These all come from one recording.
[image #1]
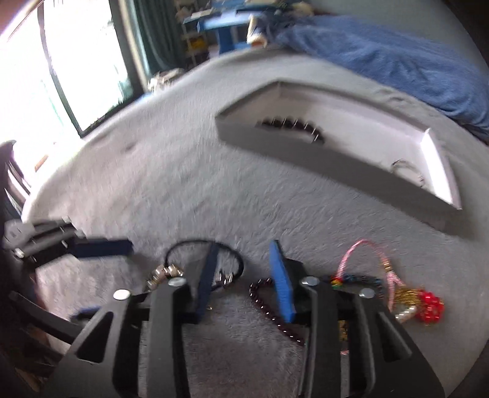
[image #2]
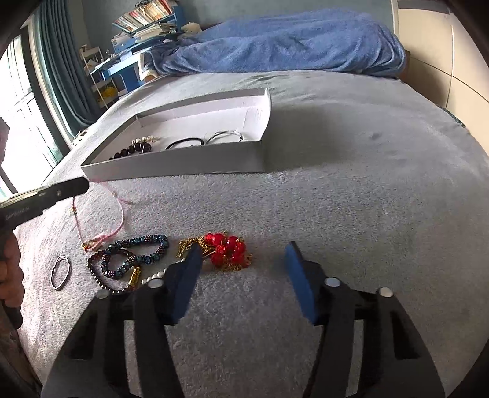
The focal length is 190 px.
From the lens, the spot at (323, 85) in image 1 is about 36.5 centimeters away.
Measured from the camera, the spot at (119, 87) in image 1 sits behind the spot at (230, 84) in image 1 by 98.7 centimeters.
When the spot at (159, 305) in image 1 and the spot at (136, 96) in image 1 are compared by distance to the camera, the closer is the spot at (159, 305) in image 1.
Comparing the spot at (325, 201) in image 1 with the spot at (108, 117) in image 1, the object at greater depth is the spot at (108, 117) in image 1.
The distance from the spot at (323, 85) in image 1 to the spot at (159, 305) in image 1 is 50.1 centimeters.
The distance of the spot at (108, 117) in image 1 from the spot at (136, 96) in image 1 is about 37.9 centimeters.
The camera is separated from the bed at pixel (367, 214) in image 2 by 13.4 centimeters.
